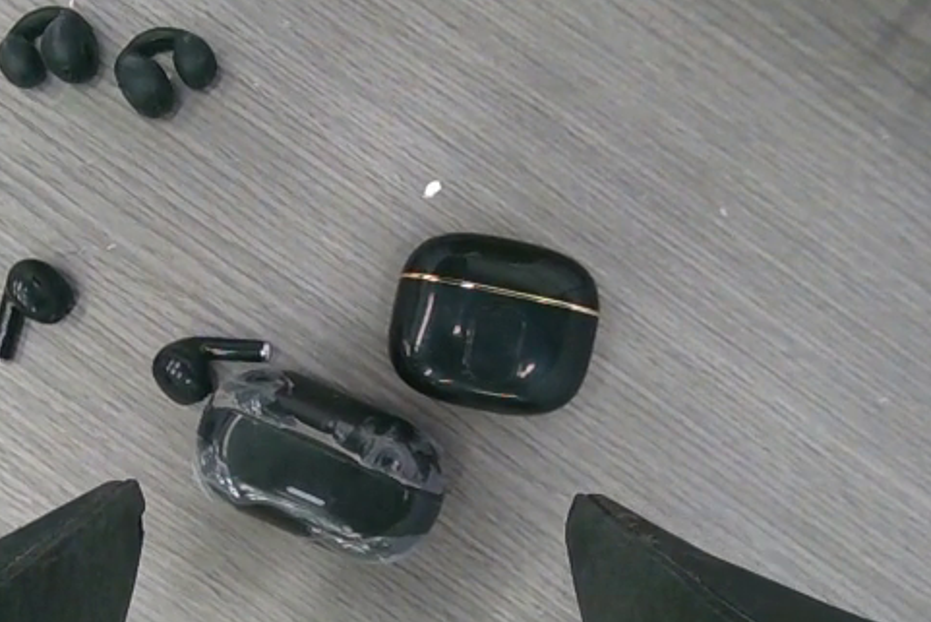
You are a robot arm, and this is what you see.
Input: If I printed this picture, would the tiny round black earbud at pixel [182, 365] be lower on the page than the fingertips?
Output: No.
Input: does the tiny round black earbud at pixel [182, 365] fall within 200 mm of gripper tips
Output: Yes.
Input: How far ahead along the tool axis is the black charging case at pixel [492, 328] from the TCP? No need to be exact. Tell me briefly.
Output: 57 mm from the fingertips.
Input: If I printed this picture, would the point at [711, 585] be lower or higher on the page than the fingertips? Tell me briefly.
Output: The point at [711, 585] is lower in the picture.
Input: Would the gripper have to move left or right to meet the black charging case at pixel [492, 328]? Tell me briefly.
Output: That's right.
